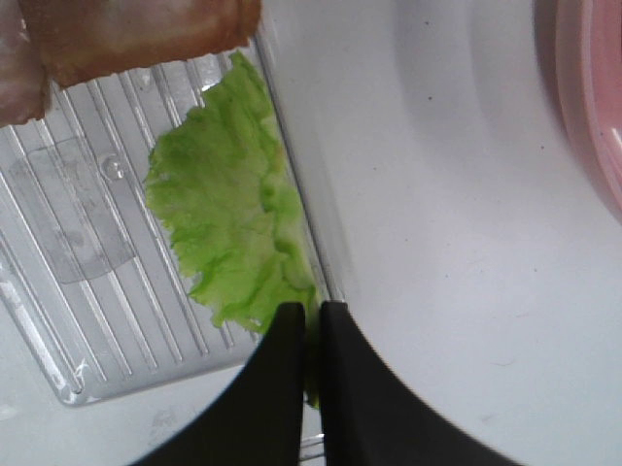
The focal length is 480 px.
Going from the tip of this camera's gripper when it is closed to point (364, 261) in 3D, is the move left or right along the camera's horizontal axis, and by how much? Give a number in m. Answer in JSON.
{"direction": "right", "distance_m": 0.022}

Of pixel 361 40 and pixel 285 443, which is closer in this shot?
pixel 285 443

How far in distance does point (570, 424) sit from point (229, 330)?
6.44 inches

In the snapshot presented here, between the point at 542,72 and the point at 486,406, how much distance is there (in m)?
0.144

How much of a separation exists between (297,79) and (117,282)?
10.4 centimetres

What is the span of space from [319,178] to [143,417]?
129 millimetres

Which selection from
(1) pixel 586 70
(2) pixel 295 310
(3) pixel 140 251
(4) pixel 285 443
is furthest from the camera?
(3) pixel 140 251

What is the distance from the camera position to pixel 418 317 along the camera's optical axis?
20.1cm

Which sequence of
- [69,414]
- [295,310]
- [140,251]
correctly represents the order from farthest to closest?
[69,414], [140,251], [295,310]

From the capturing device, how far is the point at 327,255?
0.190 metres

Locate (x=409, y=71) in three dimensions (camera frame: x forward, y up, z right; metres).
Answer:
(0.168, 0.049, 0.035)

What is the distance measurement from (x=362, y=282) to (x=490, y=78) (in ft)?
0.297

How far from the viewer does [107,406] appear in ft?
0.672

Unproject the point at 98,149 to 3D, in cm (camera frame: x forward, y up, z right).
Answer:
(17.0, 2.2, -7.4)

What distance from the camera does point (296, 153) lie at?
176 millimetres

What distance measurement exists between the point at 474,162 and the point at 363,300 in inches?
2.74

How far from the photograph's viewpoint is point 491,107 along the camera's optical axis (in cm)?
17.4

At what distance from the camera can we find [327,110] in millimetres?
171

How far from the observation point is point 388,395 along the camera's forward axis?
7.7 centimetres

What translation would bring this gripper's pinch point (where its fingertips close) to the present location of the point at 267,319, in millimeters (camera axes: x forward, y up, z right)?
(64, -10, -16)

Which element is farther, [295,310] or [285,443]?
[295,310]

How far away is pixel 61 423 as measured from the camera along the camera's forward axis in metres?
0.206

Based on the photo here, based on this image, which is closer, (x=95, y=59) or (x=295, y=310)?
(x=295, y=310)

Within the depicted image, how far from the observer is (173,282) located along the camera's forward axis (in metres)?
0.188

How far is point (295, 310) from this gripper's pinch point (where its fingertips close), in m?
0.013

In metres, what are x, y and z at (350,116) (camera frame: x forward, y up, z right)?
(0.172, 0.034, 0.015)

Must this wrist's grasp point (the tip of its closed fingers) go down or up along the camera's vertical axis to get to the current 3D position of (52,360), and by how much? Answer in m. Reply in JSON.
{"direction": "down", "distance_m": 0.029}
